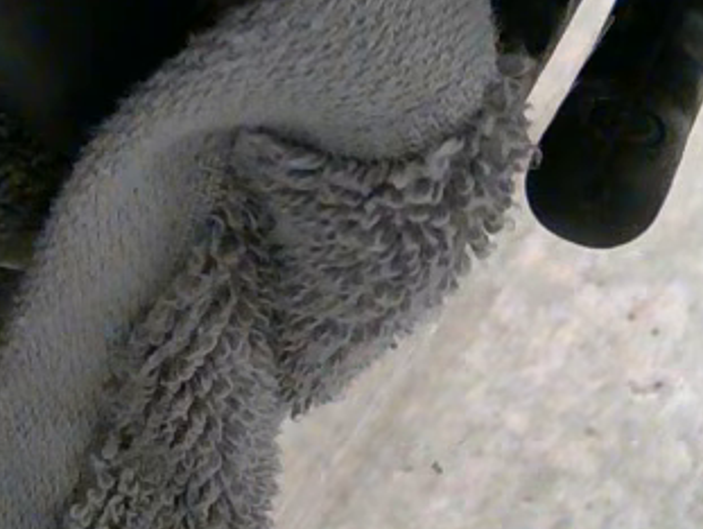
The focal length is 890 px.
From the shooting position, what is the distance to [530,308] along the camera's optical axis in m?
0.748

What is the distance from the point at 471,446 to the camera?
0.724 m

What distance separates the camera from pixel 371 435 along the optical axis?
0.747m

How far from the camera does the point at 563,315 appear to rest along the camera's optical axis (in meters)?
0.740

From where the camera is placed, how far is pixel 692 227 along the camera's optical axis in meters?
0.736

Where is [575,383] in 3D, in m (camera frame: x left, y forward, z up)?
(-0.178, 0.720, -0.094)

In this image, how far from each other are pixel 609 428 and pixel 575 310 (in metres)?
0.098

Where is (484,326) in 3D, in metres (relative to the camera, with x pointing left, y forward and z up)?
(-0.111, 0.753, -0.052)

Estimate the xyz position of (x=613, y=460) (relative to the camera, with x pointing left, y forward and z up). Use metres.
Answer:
(-0.201, 0.694, -0.150)

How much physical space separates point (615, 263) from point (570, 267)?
3.6 cm

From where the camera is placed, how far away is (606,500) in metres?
0.686

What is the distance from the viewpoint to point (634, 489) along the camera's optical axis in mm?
683

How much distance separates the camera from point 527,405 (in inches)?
28.47

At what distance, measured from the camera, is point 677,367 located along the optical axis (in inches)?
27.73

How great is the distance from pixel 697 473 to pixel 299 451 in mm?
313
